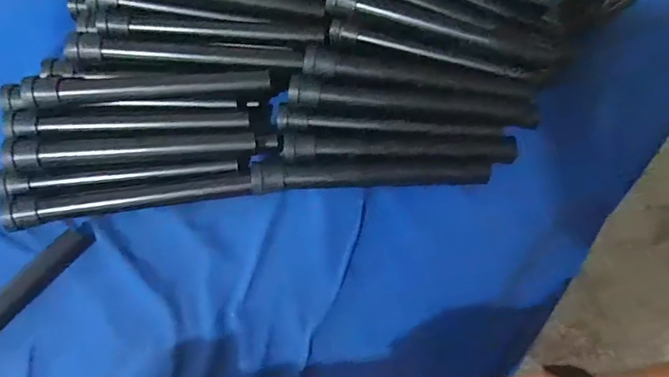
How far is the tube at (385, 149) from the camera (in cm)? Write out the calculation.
Edge pixels: (281, 146), (516, 151)
Physical size ≈ 24.9 cm
Size in the image = sqrt((516 - 281)^2 + (151 - 146)^2) = 235 px
Focal length ≈ 470 px
Depth = focal length * physical size / size in the image = 470 * 24.9 / 235 = 49.8 cm
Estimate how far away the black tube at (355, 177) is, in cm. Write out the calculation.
Edge pixels: (249, 177), (489, 177)
Physical size ≈ 25.0 cm
Size in the image = 489 - 249 = 240 px
Depth = focal length * physical size / size in the image = 470 * 25.0 / 240 = 49.0 cm
